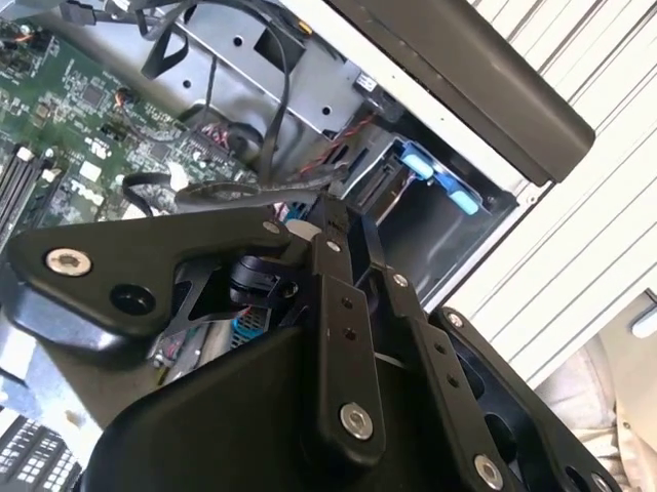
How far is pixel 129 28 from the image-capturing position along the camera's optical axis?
292 mm

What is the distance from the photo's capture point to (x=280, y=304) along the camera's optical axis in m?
0.110

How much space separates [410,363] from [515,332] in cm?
39.9

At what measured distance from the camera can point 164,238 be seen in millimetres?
86

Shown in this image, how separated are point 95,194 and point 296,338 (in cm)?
30.4

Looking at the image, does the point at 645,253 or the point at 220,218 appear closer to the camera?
the point at 220,218

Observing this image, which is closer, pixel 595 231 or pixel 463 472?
pixel 463 472

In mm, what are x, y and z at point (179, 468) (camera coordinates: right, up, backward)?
(-20, -29, -53)

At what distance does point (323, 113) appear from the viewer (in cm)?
23.9

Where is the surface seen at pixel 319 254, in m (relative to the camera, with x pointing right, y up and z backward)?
(-0.002, -0.003, -0.112)

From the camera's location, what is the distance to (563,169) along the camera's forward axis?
18.6cm

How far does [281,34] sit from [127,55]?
150 millimetres

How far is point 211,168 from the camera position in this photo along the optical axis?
323 millimetres

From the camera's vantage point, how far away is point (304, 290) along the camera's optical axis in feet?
0.326

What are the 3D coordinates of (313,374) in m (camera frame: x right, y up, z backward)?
(-0.002, -0.023, -0.071)

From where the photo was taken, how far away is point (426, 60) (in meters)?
0.165

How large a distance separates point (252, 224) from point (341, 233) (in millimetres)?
34

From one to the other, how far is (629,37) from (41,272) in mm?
432

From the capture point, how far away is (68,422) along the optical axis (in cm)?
6.3

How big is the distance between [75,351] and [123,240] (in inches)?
0.91

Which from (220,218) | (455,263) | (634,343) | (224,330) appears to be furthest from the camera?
(634,343)

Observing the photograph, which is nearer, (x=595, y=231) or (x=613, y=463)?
(x=595, y=231)

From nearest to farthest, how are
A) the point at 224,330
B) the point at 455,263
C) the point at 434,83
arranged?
the point at 434,83 < the point at 455,263 < the point at 224,330
